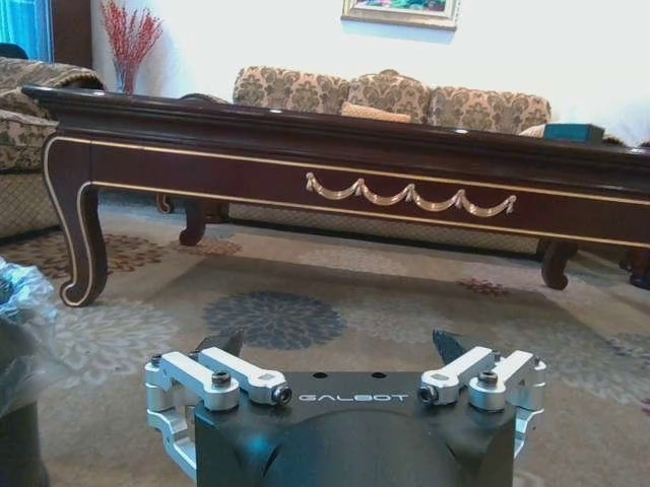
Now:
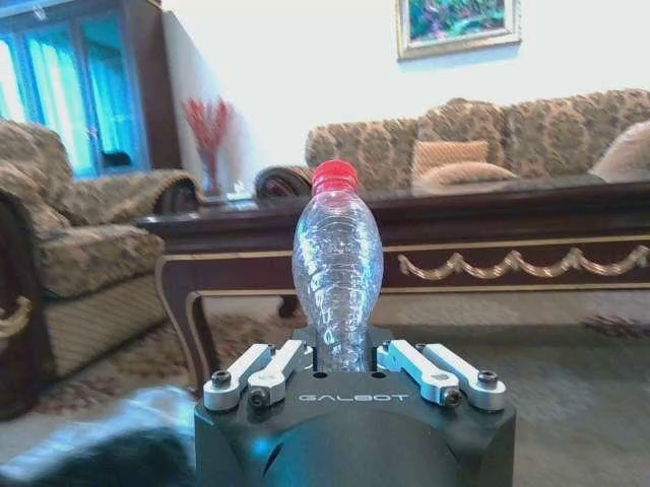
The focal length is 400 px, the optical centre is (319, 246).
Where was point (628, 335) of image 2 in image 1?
[491, 293]
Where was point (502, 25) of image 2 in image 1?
[442, 10]
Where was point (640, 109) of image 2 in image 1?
[538, 114]
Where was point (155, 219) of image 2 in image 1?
[50, 89]
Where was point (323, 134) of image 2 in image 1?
[255, 74]
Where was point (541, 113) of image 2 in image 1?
[461, 99]
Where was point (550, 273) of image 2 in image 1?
[436, 208]
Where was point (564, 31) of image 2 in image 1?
[493, 30]
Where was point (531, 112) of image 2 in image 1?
[452, 96]
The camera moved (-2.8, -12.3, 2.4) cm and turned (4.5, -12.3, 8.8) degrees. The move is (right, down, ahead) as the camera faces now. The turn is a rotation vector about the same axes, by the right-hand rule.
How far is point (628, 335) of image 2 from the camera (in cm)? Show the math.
Match in image 1: (491, 293)
Lens distortion: small
With the camera's turn undone = (491, 293) rotated by (-4.5, 12.3, -8.8) degrees = (616, 295)
Disparity in y = 295 - 335 = -40 px
Pixels from centre = 295 - 246 = 49 px
Depth = (focal length * move down - pixels from centre * move ahead) / disparity = (400 * (-12.3) - 49 * 2.4) / (-40) = (-4920 - 117.6) / (-40) = -5037.6 / (-40) = 125.9 cm
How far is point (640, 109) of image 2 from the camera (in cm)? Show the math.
Match in image 1: (538, 114)
Lens distortion: small
With the camera's turn undone = (538, 114) rotated by (-4.5, 12.3, -8.8) degrees = (632, 88)
Disparity in y = 88 - 109 = -21 px
Pixels from centre = 88 - 246 = -158 px
Depth = (focal length * move down - pixels from centre * move ahead) / disparity = (400 * (-12.3) - (-158) * 2.4) / (-21) = (-4920 - (-379.2)) / (-21) = -4540.8 / (-21) = 216.2 cm
